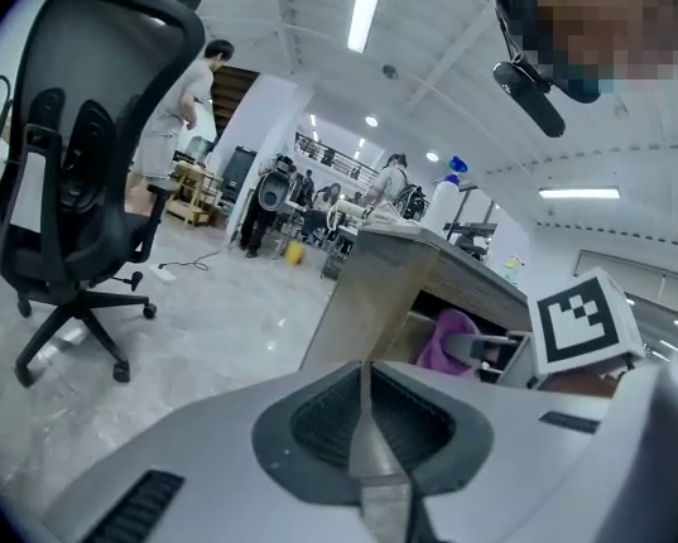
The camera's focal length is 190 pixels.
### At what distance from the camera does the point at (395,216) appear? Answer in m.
It's roughly 0.444 m from the lens.

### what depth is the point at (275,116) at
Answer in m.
Its depth is about 2.421 m.

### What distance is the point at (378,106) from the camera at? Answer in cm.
That's 232.0 cm.

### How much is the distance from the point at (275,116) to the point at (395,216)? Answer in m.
roughly 3.191 m

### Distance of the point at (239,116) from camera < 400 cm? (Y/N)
Y

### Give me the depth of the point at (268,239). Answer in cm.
285.4 cm.

